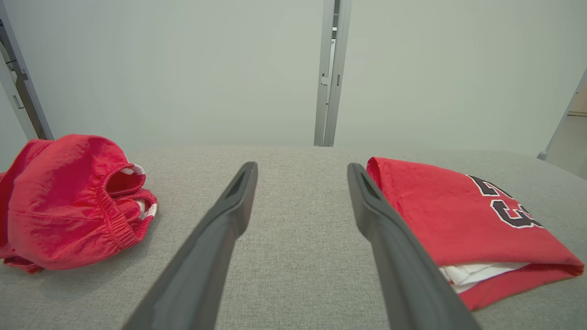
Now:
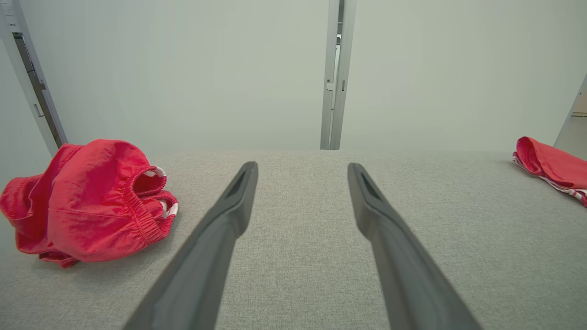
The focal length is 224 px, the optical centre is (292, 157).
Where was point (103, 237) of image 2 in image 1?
[69, 242]
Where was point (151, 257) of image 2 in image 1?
[125, 263]
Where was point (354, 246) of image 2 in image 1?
[344, 251]
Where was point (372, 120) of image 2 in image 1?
[367, 116]
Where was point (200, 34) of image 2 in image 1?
[189, 23]
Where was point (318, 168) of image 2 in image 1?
[310, 167]
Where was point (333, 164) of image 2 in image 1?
[325, 162]
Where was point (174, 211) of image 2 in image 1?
[152, 213]
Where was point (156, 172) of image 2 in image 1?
[134, 170]
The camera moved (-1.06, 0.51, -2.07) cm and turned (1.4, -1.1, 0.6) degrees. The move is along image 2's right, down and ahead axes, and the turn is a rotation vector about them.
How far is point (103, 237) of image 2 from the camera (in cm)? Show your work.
In image 1: (69, 242)
Lens distortion: too large to triangulate
Estimated depth ≈ 22.5 cm
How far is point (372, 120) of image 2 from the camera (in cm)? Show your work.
In image 1: (367, 116)
Lens distortion: small
Corrected for the turn = (367, 116) rotated by (-1.4, 1.1, -0.6) degrees = (371, 121)
Shift in x = 371 − 372 = -1 px, too small to triangulate
Estimated depth ≈ 84.6 cm
